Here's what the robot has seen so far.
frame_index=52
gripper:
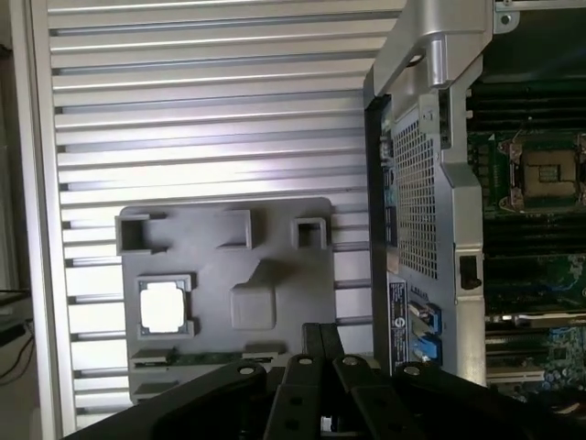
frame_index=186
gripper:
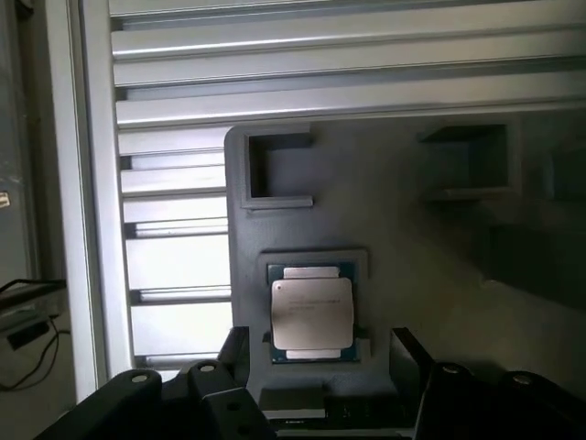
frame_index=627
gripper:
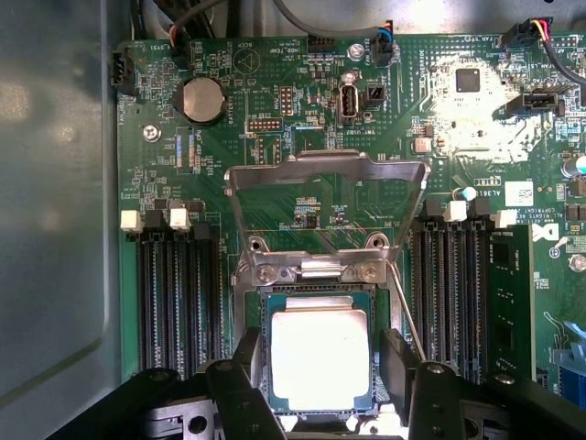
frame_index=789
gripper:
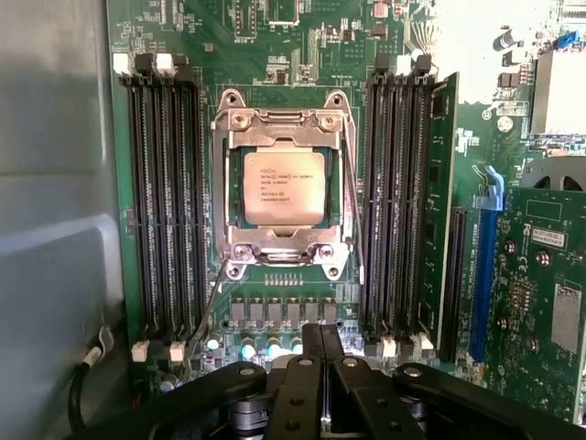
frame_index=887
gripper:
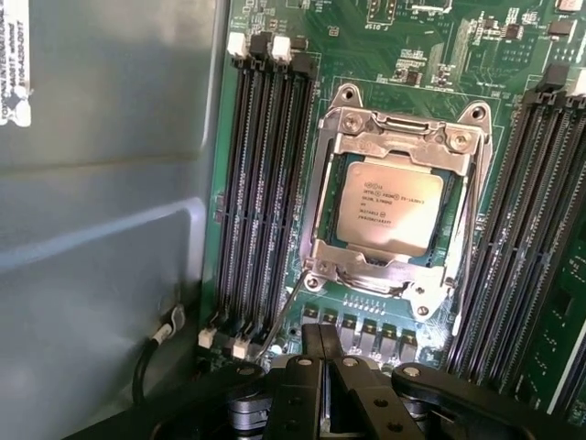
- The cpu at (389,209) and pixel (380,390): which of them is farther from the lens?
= cpu at (389,209)
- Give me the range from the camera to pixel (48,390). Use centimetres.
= 12.1
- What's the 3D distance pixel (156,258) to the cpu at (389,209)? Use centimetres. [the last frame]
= 11.1
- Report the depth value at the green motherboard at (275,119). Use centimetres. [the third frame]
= 16.7
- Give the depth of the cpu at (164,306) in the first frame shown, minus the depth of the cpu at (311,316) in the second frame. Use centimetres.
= 16.6
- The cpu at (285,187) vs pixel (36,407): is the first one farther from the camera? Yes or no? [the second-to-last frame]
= Yes.
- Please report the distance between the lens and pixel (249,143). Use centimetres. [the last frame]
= 17.9
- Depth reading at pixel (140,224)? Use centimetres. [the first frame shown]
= 36.2
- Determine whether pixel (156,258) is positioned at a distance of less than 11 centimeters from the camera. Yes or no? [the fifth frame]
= No.
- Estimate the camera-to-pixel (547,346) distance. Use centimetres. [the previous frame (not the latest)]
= 15.9
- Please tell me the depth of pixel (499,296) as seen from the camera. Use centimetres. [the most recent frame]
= 16.6
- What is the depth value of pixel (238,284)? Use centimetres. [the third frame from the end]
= 16.3
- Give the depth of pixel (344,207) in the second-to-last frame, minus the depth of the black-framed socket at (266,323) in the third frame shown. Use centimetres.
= 4.0
